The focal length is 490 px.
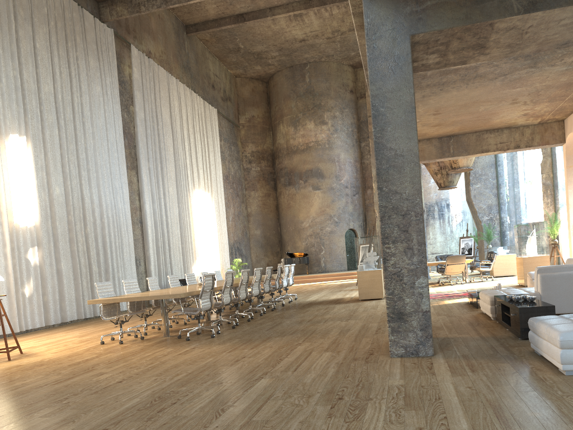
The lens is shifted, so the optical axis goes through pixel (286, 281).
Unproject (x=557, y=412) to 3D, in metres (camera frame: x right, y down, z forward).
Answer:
(1.72, 0.83, 3.12)

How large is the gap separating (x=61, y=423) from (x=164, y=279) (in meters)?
13.7

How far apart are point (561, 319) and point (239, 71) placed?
84.0ft

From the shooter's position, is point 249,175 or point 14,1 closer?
point 14,1

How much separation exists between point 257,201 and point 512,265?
15365mm

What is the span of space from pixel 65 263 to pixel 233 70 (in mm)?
18004

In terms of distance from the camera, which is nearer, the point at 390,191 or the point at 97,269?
the point at 390,191

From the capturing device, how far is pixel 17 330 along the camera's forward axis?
10.6 meters

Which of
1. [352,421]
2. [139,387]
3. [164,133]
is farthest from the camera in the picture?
[164,133]

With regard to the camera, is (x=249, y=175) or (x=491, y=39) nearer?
(x=491, y=39)

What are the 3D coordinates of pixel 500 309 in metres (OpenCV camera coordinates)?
(2.86, 0.38, 6.57)

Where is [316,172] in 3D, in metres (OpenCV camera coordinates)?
(1.64, -5.87, 26.40)

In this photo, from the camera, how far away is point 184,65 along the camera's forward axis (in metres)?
20.7

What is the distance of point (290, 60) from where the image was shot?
2572 cm

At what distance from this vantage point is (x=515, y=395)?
3.55m

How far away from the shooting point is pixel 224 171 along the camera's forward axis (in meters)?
24.5

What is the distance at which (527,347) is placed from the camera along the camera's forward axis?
5078 millimetres

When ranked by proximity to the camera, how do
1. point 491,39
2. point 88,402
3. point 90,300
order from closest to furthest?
point 88,402 < point 491,39 < point 90,300

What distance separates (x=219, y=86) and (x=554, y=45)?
21.5 meters

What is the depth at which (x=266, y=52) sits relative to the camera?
24511mm

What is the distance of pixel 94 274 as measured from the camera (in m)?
13.3

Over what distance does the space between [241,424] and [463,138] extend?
425 inches

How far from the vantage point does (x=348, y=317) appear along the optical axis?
8961 millimetres
